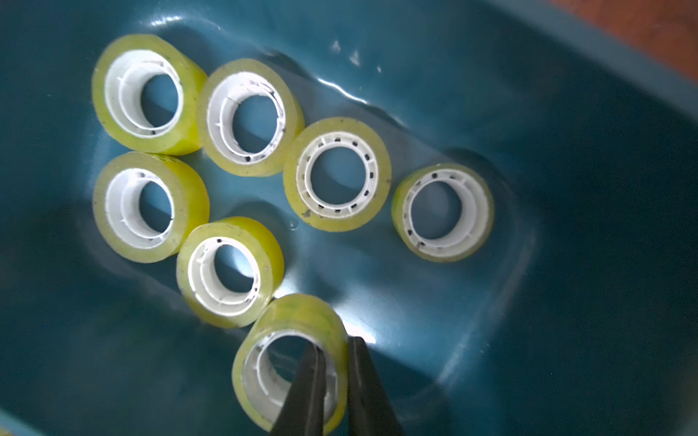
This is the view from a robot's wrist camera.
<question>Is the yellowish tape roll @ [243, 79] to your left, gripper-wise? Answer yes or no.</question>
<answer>Yes</answer>
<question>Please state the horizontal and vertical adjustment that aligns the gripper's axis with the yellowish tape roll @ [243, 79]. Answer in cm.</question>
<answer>4.3 to the left, 9.0 up</answer>
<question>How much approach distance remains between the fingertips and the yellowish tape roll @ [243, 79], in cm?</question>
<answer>5.7</answer>
